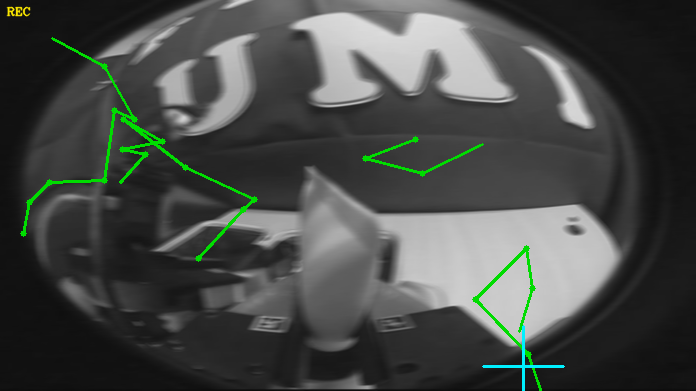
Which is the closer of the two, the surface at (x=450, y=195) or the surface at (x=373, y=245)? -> The surface at (x=373, y=245) is closer.
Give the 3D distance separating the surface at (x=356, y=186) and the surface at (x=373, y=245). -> Close to 362 millimetres.
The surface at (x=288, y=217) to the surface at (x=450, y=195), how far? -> Roughly 400 millimetres.
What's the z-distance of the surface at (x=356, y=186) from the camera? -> Depth: 425 millimetres.
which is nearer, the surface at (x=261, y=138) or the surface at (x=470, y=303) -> The surface at (x=470, y=303) is in front.
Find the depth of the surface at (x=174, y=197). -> The depth is 376 millimetres.
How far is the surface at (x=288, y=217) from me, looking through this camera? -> About 489 millimetres from the camera.
